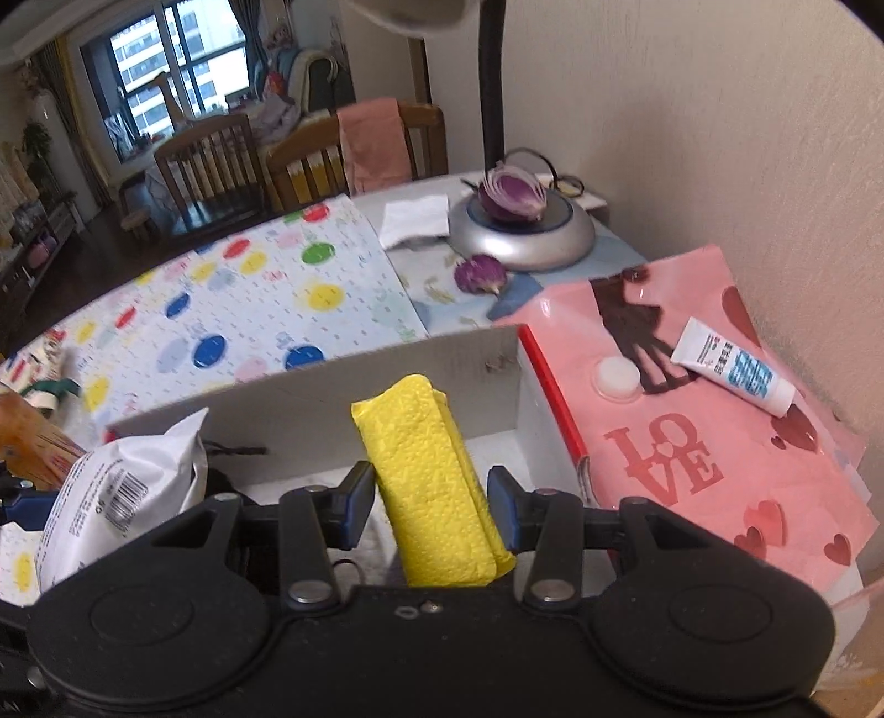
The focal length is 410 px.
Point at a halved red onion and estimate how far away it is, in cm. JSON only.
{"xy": [511, 193], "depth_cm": 37.6}
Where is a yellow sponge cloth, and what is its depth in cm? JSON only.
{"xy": [446, 534], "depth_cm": 13.1}
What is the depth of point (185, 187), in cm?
140.5
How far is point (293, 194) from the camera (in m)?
0.859
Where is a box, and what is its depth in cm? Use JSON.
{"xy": [480, 390], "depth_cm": 24.9}
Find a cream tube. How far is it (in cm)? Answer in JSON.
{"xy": [704, 352], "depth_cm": 29.0}
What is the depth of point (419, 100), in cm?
166.0
